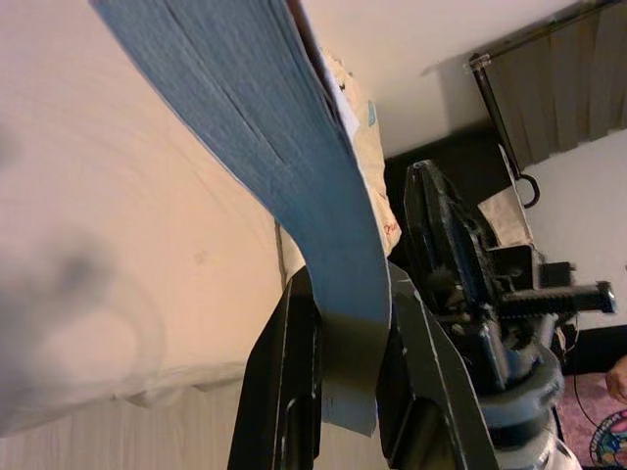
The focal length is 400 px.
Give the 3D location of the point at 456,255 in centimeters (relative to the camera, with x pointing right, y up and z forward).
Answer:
(5.8, -0.9, 16.8)

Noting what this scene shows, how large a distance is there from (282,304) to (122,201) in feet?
1.679

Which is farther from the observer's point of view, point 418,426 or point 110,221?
point 110,221

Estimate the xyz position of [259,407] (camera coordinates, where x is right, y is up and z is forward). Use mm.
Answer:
(-9, -28, 64)

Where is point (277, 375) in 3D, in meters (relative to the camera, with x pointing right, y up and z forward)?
(-0.007, -0.023, 0.067)

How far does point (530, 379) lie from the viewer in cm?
18.1

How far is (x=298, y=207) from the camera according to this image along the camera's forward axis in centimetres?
6.7

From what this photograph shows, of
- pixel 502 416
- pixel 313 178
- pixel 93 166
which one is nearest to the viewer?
pixel 313 178

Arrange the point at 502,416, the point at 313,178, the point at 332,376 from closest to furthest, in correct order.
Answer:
the point at 313,178 → the point at 332,376 → the point at 502,416

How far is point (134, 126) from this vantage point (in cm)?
57.9

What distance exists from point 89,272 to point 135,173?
0.547 ft

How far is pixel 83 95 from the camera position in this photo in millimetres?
511

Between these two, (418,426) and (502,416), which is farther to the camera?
(502,416)

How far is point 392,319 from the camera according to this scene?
7.7cm

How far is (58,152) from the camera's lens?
45.7 cm

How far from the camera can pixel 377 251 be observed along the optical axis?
0.069m

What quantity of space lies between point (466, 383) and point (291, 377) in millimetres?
30

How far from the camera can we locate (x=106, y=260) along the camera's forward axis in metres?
0.474

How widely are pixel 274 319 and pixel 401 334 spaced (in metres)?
0.024

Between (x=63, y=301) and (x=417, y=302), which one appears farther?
(x=63, y=301)

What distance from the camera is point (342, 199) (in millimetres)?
64

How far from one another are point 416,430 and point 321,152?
0.050 m
